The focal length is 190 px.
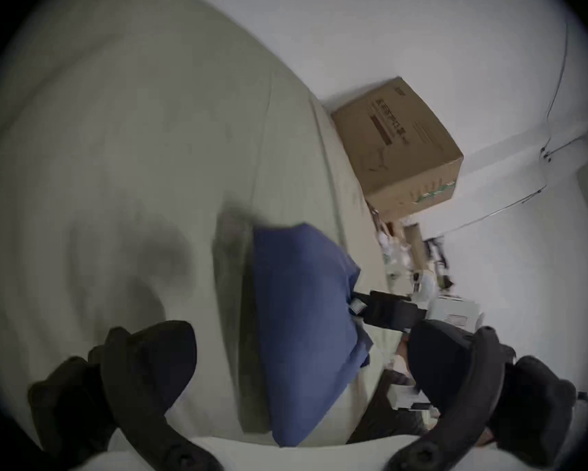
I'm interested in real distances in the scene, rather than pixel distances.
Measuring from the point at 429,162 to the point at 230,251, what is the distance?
0.853 meters

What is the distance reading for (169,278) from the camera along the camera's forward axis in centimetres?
10.2

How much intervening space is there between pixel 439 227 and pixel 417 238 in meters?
1.100

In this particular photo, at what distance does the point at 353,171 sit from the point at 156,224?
2.776 feet

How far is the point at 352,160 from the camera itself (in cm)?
87.1

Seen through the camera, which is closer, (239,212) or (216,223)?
(216,223)

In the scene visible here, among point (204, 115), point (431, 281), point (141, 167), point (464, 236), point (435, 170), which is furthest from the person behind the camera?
point (464, 236)

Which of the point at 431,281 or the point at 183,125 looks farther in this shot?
the point at 431,281

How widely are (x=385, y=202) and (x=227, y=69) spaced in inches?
34.10

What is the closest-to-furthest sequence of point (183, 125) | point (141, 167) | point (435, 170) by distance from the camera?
1. point (141, 167)
2. point (183, 125)
3. point (435, 170)

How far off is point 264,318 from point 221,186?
0.383 feet

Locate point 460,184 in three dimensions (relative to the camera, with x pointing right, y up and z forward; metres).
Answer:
(1.773, 0.540, 1.530)

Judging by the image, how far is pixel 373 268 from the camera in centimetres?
52.3

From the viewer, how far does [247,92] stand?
0.262 metres

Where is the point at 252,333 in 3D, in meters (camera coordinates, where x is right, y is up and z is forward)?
(-0.033, -0.076, 0.138)

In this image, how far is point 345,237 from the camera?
391 millimetres

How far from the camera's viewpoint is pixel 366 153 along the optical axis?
0.831 meters

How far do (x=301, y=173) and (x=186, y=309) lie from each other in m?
0.269

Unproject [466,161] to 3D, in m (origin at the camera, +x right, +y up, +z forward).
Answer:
(1.646, 0.707, 1.289)

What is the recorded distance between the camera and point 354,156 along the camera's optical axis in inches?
34.22

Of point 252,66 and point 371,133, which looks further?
point 371,133

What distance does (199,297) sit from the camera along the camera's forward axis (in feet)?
0.376

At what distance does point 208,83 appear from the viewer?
189 mm
